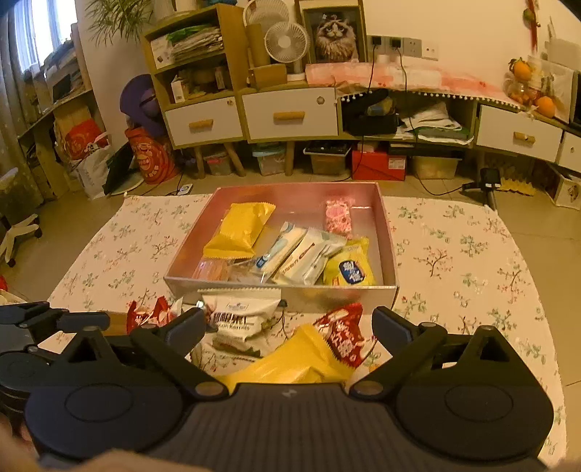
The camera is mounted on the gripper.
Which lies at a shorter distance from the camera: the point at (x=360, y=24) or the point at (x=156, y=135)? Use a full sentence.
Answer:
Weighing the point at (x=360, y=24) against the point at (x=156, y=135) for camera distance, the nearer is the point at (x=360, y=24).
Point to a red packet, then give the depth in cm. Write "N/A" for anything that's not in the picture.
Answer:
(x=343, y=334), 22cm
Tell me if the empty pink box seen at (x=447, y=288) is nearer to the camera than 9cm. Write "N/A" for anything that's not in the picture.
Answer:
N/A
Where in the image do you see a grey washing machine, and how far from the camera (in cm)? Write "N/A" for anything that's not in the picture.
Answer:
N/A
What's the depth to the floral cloth seen at (x=454, y=254)? Roughly is fine. Use a full sentence. Write "N/A" for anything that's not in the picture.
Answer:
The z-distance from the camera to the floral cloth seen at (x=454, y=254) is 31cm.
